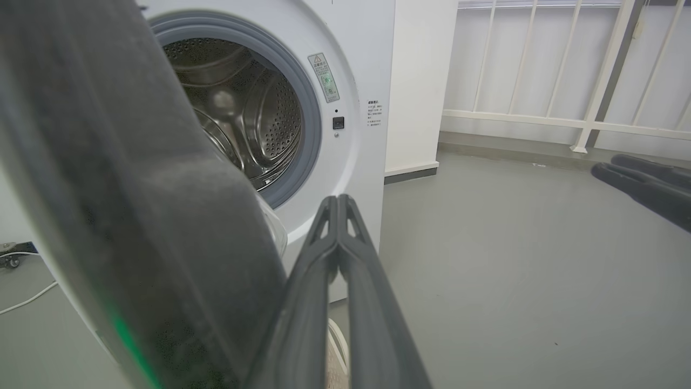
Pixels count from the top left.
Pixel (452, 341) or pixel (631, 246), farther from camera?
pixel (631, 246)
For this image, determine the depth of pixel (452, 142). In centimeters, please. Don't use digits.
one hundred seventy-three centimetres
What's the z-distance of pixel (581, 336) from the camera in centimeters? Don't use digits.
sixty centimetres
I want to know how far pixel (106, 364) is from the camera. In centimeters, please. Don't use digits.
fifty-six centimetres
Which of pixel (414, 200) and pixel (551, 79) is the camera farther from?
pixel (551, 79)
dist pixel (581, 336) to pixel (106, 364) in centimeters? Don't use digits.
one hundred ten centimetres
